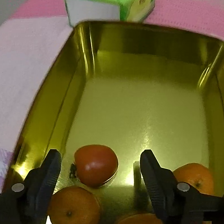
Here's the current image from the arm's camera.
**Question:** is the red tomato at (96, 165) thinner than 7 cm across
Write 1 for yes and 0 for no.
**Answer:** 1

